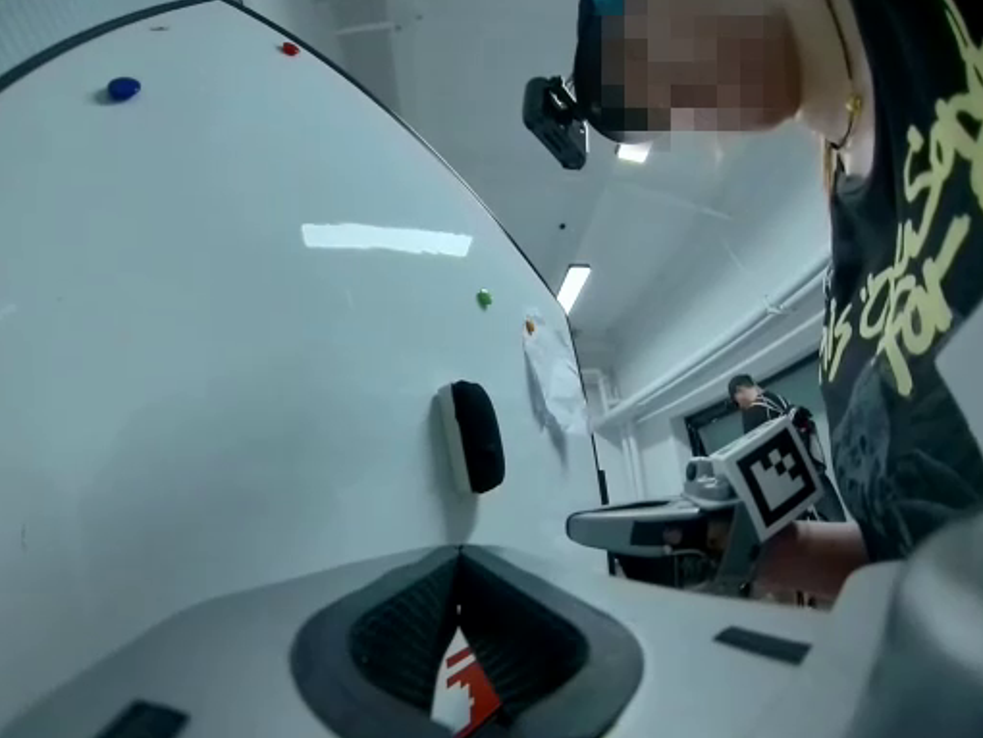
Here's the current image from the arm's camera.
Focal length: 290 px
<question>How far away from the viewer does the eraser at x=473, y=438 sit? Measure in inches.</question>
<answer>The depth is 11 inches.</answer>
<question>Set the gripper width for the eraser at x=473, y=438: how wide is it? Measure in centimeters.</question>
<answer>6 centimeters or so.</answer>
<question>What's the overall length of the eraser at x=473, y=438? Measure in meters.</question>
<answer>It's 0.12 meters long.</answer>
